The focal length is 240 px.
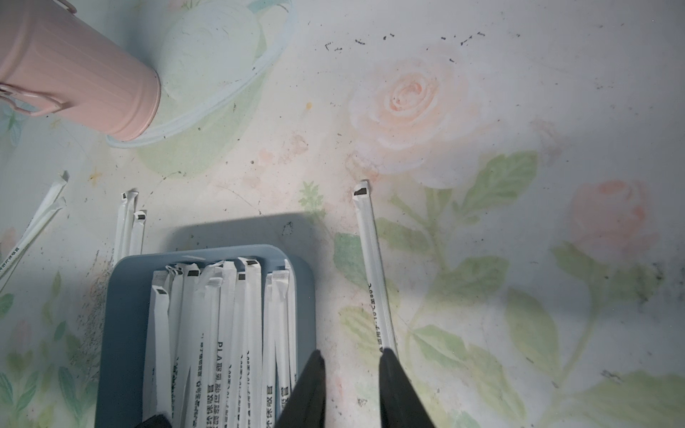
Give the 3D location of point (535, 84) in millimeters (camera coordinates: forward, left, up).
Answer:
(172, -136, 92)

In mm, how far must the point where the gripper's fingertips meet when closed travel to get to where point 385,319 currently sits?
91

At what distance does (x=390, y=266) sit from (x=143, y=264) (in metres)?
0.223

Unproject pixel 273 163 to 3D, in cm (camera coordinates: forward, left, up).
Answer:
(22.9, 6.8, 5.1)

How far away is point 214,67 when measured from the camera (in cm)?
26.8

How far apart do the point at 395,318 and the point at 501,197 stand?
111 millimetres

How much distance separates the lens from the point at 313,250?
0.671 ft

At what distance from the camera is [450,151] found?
7.20 inches

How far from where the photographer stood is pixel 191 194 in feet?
0.834

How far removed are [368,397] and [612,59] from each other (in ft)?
0.903

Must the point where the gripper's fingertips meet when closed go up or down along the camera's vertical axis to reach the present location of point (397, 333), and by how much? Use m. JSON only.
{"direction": "down", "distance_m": 0.026}

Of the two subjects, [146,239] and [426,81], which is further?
[146,239]

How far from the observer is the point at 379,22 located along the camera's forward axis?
0.705ft

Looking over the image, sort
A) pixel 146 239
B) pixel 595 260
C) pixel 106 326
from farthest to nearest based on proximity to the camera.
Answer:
pixel 146 239 > pixel 106 326 > pixel 595 260

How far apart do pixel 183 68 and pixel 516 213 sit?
0.366 metres

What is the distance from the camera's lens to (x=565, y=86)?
6.56 inches

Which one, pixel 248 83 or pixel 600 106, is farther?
pixel 248 83

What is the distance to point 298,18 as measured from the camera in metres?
0.242

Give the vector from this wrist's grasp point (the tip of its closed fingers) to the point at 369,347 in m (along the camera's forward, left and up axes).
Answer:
(0.086, -0.018, -0.038)

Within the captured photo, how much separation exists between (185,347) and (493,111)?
0.314 metres

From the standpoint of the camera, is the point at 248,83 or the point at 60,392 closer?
the point at 248,83

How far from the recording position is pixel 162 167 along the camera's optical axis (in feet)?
0.893

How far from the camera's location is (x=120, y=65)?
25.3 centimetres

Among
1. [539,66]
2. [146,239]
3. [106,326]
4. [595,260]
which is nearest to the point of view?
[595,260]

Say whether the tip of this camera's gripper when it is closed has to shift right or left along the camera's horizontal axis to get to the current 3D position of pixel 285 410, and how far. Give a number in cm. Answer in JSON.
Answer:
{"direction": "left", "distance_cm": 1.7}

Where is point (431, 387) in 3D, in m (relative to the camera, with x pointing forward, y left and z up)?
(0.167, -0.059, -0.107)

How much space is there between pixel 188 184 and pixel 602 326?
0.355 m
